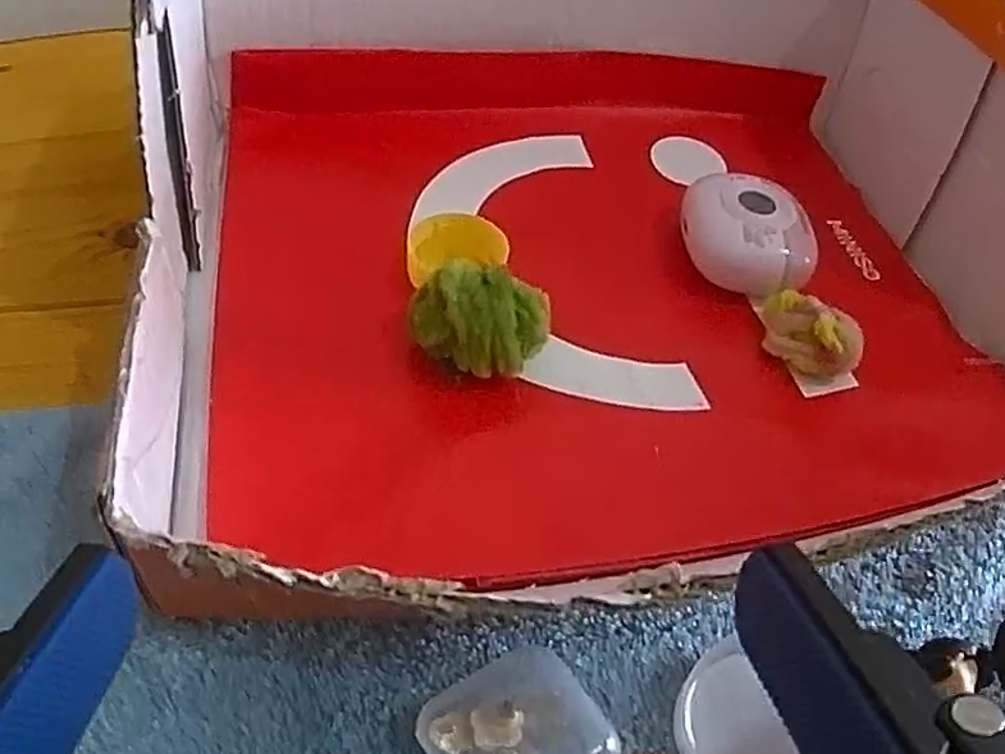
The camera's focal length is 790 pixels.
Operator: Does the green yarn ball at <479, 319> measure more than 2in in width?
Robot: no
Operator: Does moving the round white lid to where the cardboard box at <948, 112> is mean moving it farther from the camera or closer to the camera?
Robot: farther
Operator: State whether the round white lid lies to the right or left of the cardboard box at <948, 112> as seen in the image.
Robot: left
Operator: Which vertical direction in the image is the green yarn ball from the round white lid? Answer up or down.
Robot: up
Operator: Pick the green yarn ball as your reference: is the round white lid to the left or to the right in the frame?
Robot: right
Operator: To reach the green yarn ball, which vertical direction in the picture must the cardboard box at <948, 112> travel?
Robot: down
